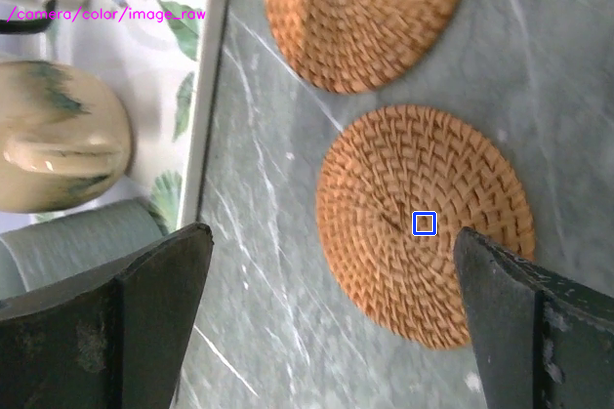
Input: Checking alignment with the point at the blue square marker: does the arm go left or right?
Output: Right.
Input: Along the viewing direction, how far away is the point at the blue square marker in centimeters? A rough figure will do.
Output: 16 centimetres.
